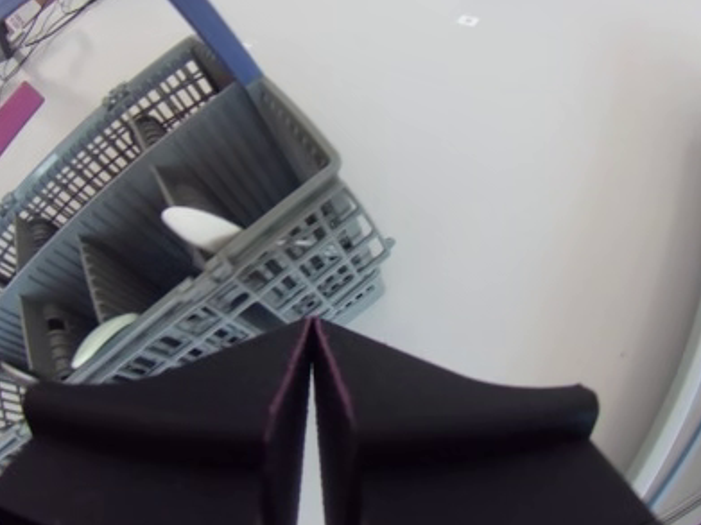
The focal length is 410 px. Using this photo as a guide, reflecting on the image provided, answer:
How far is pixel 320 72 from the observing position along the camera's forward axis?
32.8 centimetres

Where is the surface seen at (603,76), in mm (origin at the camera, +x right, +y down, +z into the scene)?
(206, -140, 255)

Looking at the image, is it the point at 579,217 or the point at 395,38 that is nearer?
the point at 579,217

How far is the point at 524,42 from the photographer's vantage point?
288mm

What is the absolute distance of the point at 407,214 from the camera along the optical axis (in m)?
0.251

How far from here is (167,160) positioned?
0.192 meters

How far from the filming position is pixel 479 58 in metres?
0.291

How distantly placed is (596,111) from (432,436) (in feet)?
0.960

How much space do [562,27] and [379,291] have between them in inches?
11.40

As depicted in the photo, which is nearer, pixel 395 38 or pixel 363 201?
pixel 363 201

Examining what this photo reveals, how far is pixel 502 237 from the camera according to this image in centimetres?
22.8

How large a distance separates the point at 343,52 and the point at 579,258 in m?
0.264

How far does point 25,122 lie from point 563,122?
74.3 cm

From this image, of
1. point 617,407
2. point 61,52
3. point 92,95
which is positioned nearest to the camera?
point 617,407

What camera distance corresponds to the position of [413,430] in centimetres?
4.3

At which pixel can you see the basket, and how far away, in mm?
(280, 276), 159 mm

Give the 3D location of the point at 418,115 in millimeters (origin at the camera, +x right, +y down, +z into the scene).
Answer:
(51, -106, 281)

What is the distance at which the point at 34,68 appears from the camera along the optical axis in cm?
61.4
